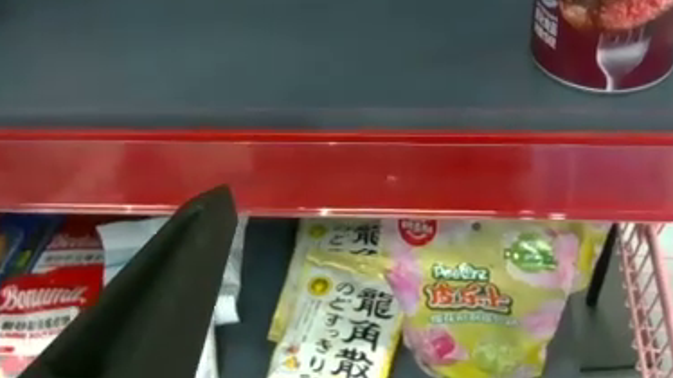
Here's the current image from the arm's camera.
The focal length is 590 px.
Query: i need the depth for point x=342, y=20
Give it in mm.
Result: 310 mm.
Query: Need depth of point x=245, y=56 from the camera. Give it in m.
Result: 0.299 m.
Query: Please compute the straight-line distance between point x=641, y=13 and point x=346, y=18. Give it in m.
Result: 0.147 m.
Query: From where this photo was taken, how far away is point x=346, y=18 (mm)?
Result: 311 mm.
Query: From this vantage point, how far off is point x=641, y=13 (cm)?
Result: 21.5 cm.
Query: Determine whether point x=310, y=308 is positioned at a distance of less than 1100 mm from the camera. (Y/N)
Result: Y.
